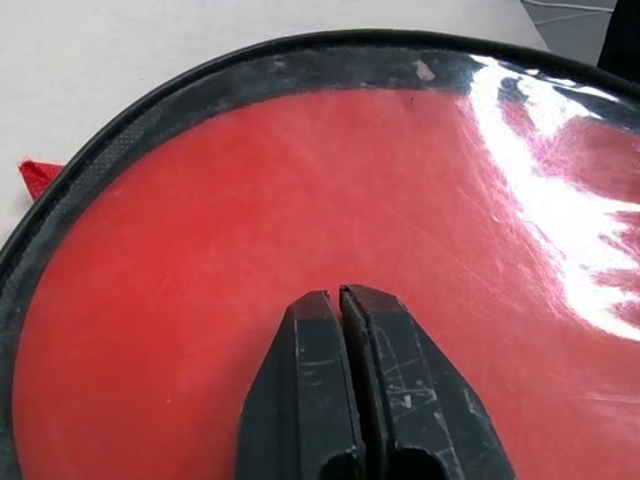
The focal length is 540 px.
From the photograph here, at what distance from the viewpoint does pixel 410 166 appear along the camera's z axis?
0.141m

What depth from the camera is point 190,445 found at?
0.094 m

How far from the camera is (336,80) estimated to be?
15.6 cm

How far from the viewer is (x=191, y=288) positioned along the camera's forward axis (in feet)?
0.376

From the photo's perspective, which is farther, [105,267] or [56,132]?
[56,132]

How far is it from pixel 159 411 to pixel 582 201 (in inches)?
4.39

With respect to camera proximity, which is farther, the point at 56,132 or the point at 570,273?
the point at 56,132

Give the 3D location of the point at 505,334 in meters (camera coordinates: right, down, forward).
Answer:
(0.038, 0.020, 0.114)

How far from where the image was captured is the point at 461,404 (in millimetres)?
68

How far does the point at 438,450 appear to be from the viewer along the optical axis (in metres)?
0.061

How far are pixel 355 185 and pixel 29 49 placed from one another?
155 millimetres

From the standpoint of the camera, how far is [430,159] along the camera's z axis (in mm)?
142

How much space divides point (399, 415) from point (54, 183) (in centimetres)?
10.1

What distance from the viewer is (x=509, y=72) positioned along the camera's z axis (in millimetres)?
162

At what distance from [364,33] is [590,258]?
0.295ft

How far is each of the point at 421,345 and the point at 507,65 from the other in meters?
0.117

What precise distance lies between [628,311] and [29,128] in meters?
0.182

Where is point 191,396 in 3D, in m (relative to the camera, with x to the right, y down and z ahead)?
(-0.024, 0.030, 0.100)

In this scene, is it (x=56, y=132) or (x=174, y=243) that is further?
(x=56, y=132)

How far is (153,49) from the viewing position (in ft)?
0.681

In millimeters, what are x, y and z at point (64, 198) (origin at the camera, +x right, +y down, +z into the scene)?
(-61, -10, 124)
